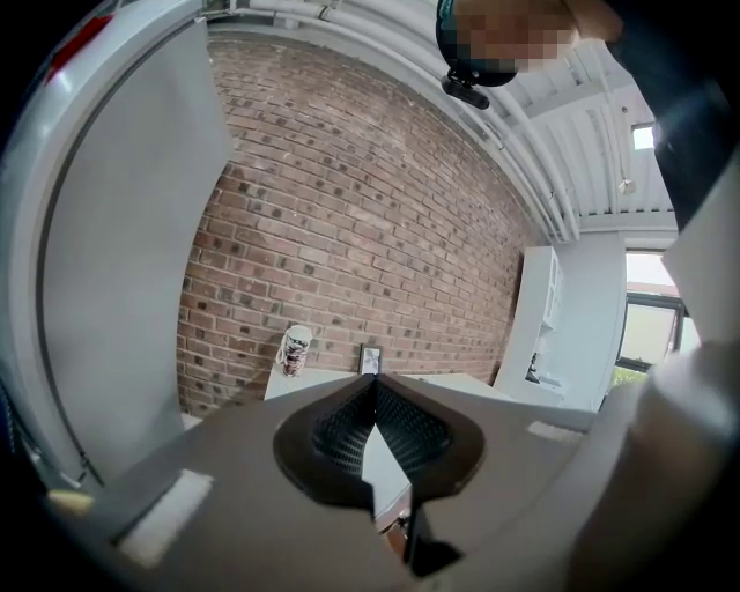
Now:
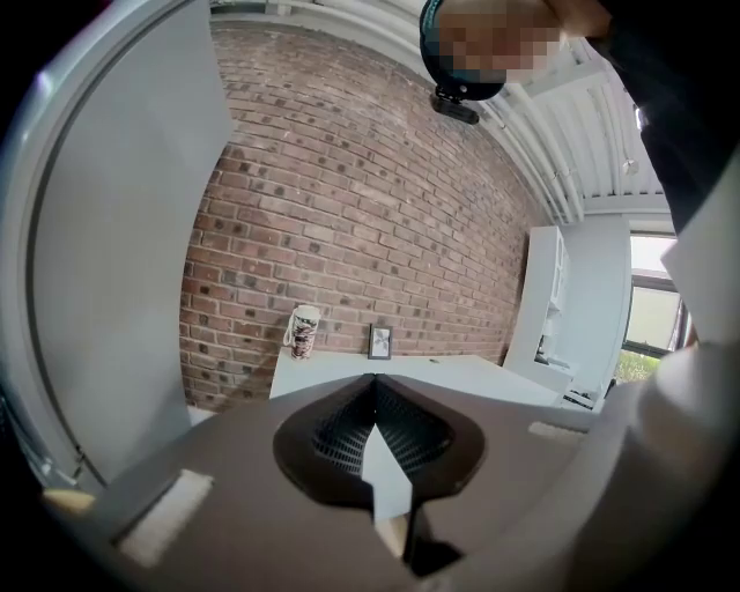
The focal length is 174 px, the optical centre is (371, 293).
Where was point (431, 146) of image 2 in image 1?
[429, 169]
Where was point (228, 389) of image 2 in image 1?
[221, 399]
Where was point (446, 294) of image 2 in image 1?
[438, 314]
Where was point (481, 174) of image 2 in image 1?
[477, 195]
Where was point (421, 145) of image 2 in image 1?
[418, 167]
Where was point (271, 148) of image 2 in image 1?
[270, 169]
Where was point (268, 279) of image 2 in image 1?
[263, 298]
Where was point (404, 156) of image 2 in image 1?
[400, 180]
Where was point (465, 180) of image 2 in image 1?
[461, 203]
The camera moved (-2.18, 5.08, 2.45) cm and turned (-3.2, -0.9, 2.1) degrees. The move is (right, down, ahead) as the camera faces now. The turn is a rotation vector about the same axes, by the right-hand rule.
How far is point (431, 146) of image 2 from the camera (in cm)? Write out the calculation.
Same point in image 1: (429, 169)
Lens distortion: too large to triangulate
Depth by eye ≈ 74.7 cm
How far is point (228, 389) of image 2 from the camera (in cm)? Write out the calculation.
Same point in image 1: (221, 399)
Lens distortion: too large to triangulate
Depth by eye ≈ 53.7 cm
